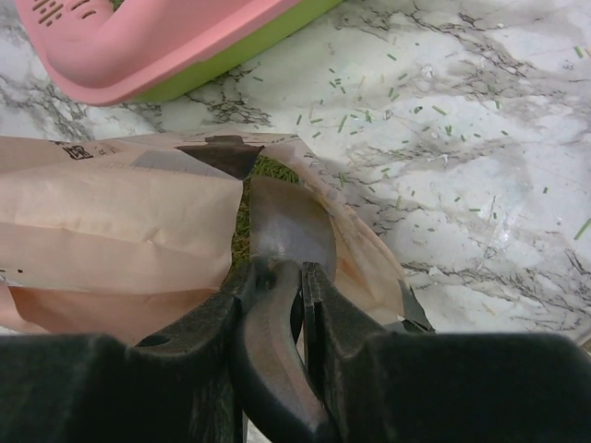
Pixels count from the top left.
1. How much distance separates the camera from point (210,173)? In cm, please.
16.2 centimetres
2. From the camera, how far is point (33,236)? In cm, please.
13.6 centimetres
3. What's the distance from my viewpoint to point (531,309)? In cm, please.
27.2 centimetres
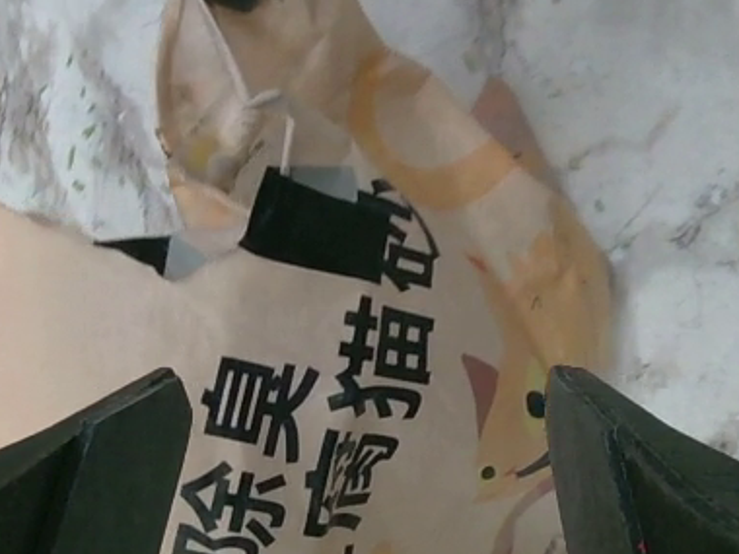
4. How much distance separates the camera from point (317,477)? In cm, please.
17.0 centimetres
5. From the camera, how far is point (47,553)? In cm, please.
9.0 centimetres
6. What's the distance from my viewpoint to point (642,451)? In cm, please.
9.6 centimetres
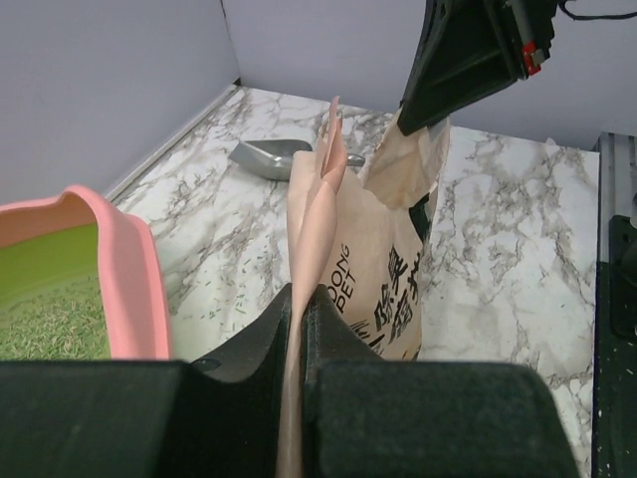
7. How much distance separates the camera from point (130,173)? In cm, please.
68.8 centimetres
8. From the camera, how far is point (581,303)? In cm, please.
46.8 centimetres
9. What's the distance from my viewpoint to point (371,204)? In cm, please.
19.4 centimetres
